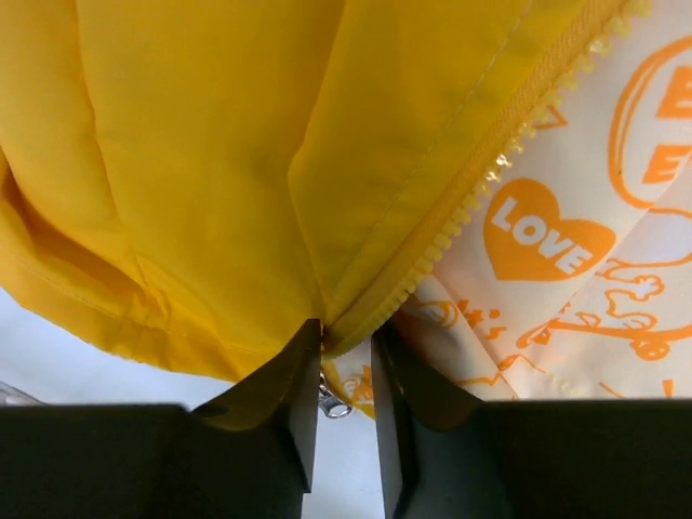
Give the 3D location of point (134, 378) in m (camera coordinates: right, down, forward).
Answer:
(-0.119, 0.062, 0.229)

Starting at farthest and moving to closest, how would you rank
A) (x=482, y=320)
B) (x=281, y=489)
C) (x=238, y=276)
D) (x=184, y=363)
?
(x=184, y=363) > (x=238, y=276) > (x=482, y=320) > (x=281, y=489)

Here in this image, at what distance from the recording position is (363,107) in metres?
0.088

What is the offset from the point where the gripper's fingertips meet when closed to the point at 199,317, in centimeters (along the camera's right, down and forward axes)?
(-5.4, -0.2, 0.7)

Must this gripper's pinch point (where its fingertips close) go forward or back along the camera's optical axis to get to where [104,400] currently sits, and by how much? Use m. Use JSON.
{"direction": "forward", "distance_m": 0.107}

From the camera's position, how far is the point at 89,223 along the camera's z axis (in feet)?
0.460

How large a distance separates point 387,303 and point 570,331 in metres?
0.052

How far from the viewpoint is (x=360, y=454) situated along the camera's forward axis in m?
0.203

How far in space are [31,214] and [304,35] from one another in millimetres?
118

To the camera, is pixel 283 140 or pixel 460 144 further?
pixel 283 140

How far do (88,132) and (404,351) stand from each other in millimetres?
111

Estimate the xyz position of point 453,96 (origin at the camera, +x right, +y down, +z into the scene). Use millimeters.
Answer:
(19, -32, 80)

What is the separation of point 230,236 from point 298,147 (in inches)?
1.50

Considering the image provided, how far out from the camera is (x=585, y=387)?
126 millimetres

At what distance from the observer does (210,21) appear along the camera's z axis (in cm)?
9.6

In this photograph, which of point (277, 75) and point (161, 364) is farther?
point (161, 364)

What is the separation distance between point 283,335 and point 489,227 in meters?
0.077

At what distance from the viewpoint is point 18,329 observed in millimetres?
234

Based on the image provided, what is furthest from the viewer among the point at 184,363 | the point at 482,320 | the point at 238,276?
the point at 184,363

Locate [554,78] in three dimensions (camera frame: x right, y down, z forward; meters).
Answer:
(0.035, -0.032, 0.073)

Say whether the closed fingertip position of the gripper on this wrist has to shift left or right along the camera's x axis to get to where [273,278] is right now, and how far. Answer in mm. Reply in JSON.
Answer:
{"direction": "left", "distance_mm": 22}

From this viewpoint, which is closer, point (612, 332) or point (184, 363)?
point (612, 332)

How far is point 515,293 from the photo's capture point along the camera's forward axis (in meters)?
0.103

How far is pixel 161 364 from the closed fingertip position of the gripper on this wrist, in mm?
75

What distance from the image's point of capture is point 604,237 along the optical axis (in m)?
0.090

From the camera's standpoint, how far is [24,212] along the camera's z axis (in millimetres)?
144

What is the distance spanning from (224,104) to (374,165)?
0.139 feet
